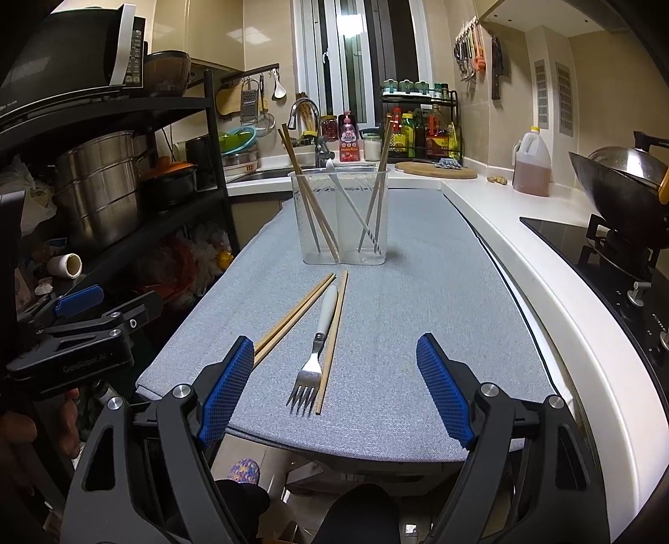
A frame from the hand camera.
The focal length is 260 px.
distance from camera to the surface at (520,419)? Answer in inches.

2.3 in

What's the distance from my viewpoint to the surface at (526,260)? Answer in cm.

29.2 cm

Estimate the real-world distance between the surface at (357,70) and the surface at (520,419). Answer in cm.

163.2 cm

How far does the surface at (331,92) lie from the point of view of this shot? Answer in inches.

48.6 in

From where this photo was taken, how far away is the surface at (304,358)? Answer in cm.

26.1 cm

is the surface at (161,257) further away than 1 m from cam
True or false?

False

